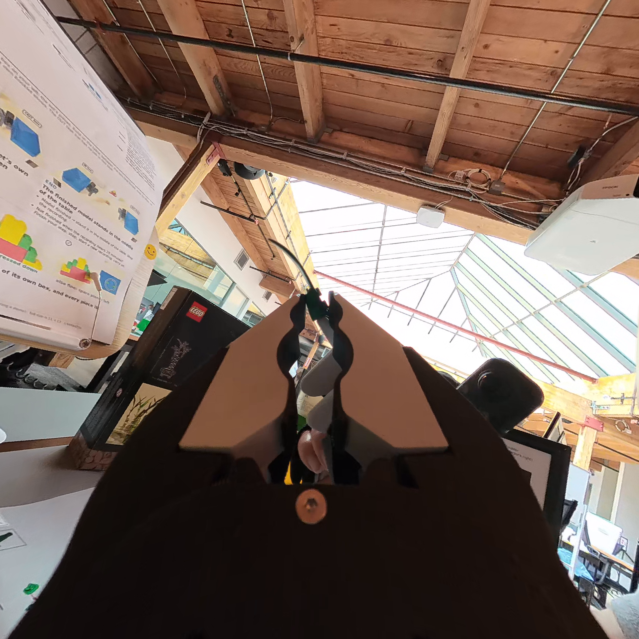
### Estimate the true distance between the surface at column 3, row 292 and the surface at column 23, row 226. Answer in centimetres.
7 centimetres or so.

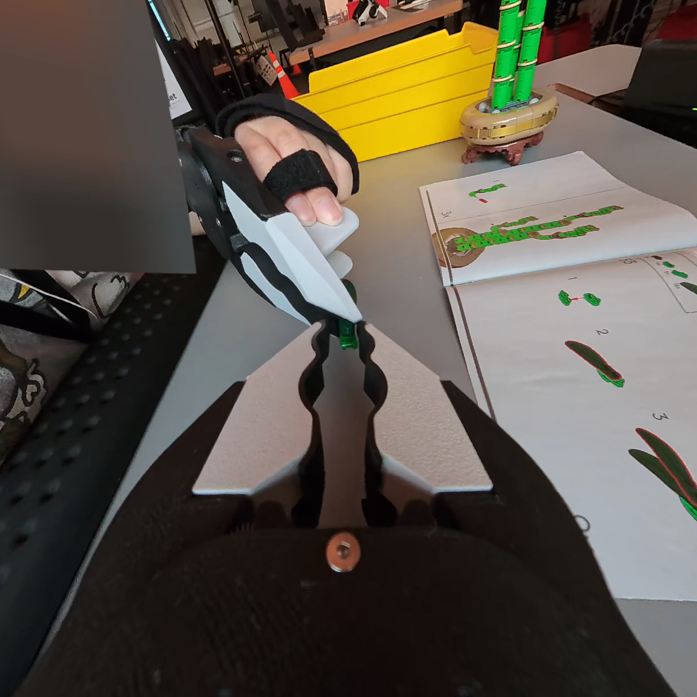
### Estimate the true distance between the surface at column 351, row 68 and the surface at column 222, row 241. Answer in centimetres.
55 centimetres or so.

